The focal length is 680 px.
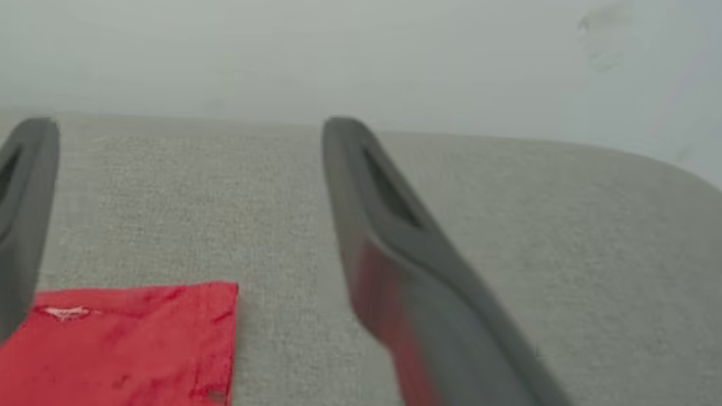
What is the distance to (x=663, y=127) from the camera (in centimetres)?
73.1

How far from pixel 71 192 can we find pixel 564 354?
26.2cm

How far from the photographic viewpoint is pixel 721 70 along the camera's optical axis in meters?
0.702

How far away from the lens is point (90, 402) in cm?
26.1

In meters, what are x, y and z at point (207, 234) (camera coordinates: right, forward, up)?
(-0.081, 0.356, -0.017)

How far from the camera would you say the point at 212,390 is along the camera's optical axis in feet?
0.912

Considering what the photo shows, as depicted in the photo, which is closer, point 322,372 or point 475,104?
point 322,372

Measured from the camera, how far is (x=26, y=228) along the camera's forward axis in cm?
8.2

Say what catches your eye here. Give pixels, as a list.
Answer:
- grey fabric-covered tabletop (540, 326)

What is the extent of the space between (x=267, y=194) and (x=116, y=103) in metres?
0.329

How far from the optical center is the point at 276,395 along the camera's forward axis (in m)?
0.288

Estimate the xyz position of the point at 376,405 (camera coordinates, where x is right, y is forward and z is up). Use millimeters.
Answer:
(4, 295, -80)

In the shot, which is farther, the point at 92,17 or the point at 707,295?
the point at 92,17

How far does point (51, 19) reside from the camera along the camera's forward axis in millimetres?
585

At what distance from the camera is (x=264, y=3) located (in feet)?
1.982

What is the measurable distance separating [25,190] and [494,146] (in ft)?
1.436

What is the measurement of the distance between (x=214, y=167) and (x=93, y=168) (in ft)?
0.247
